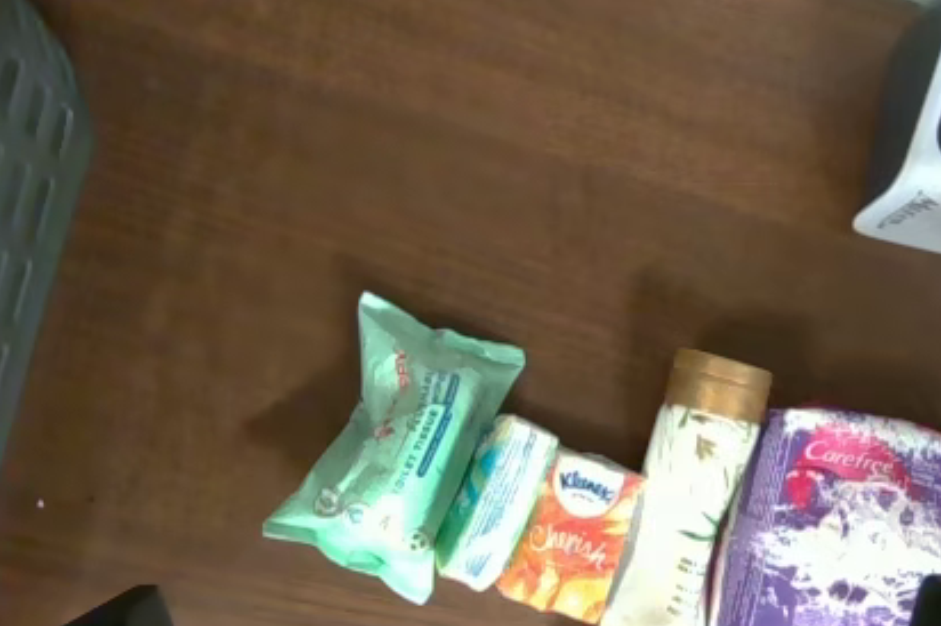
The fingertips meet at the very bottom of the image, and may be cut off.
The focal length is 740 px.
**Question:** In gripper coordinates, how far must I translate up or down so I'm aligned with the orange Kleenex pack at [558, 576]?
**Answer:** 7 inches down

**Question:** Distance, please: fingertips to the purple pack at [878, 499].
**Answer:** approx 11 inches

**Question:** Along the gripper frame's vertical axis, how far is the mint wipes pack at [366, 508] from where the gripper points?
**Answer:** 5 inches down

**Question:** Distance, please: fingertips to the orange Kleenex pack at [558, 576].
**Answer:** approx 10 inches

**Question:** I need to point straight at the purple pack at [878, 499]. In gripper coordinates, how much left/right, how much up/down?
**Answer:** 6 inches right, 5 inches down

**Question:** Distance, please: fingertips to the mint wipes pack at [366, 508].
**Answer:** approx 9 inches

